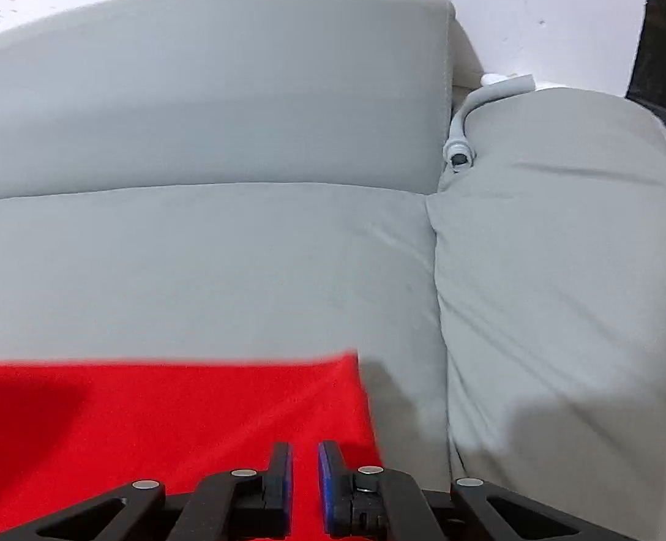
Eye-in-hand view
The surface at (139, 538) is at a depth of 0.063 m.
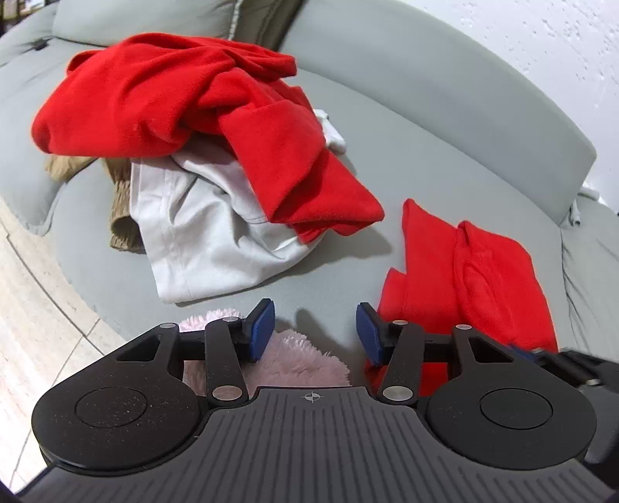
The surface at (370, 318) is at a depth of 0.118 m.
